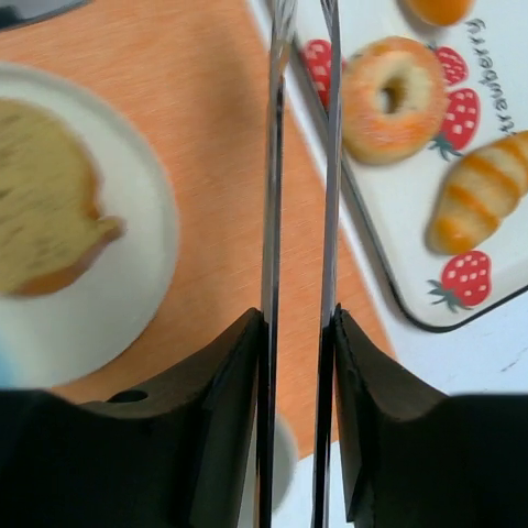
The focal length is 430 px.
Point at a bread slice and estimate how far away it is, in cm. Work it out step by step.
Pixel: (35, 226)
Endpoints: (43, 110), (43, 294)
Span in pixels = 294 - 110 = 184 px
True span ≈ 11.3 cm
Depth = focal length · true span / span in pixels = 430 · 11.3 / 184 = 26.4 cm
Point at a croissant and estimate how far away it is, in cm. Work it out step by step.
Pixel: (490, 180)
Endpoints: (455, 166), (510, 213)
Span in pixels = √((510 - 455)² + (213 - 166)²) = 72 px
True span ≈ 5.7 cm
Depth = focal length · true span / span in pixels = 430 · 5.7 / 72 = 34.0 cm
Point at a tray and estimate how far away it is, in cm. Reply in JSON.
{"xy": [521, 61], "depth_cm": 37.0}
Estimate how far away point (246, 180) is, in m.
0.311
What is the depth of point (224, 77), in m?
0.302
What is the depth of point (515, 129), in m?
0.373
